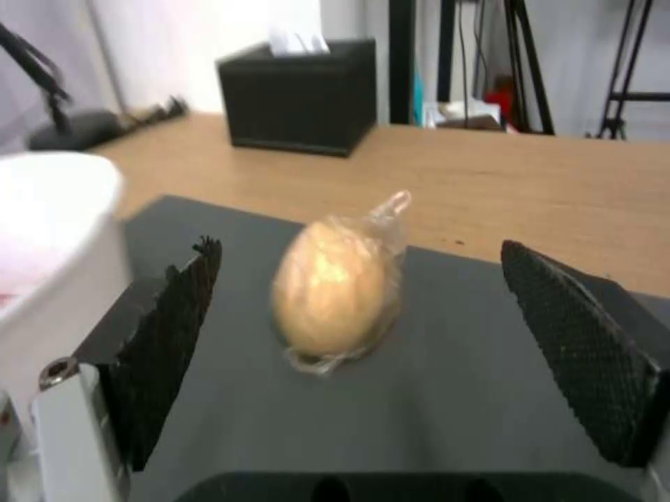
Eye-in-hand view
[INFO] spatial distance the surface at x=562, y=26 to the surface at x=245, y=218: 2689mm
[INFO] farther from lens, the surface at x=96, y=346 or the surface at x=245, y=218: The surface at x=245, y=218
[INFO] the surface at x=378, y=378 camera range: 204mm
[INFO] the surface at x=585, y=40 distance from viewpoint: 2201mm
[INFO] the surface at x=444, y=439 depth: 175mm
